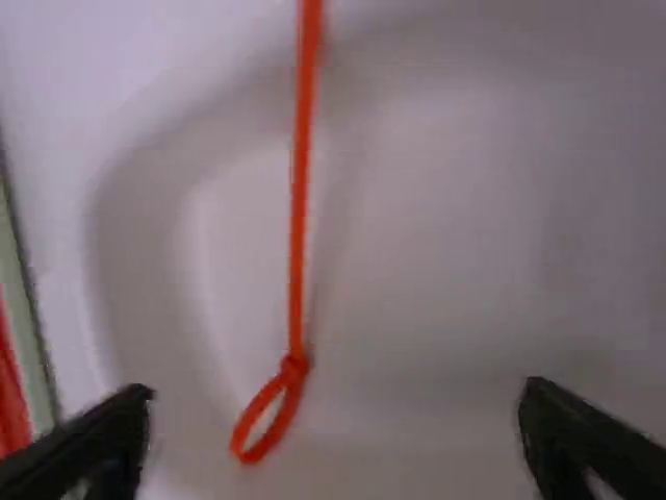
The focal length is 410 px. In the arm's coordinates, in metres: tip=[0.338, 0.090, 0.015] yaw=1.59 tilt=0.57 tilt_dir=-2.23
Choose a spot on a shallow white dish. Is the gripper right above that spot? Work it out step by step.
Shallow white dish: at (146, 208)
Where the gripper would land: (400, 344)
Gap right in the image: about -0.097 m
Gap up in the image: about 0.046 m
Image right, in the arm's axes = (cos(yaw), sin(yaw)) = (cos(1.59), sin(1.59)) = (-0.019, 1.000)
Image up, in the arm's axes = (-sin(yaw), cos(yaw)) = (-1.000, -0.019)
Move = gap right * image right + gap up * image up = -0.097 * (-0.019, 1.000) + 0.046 * (-1.000, -0.019) = (-0.044, -0.098) m
Goal = tip + move = (0.338, 0.090) + (-0.044, -0.098) = (0.294, -0.008) m
Length of the move = sqrt((-0.044)^2 + (-0.098)^2) = 0.107 m
Lined up (within 0.02 m)? 0.107 >= 0.02, so no
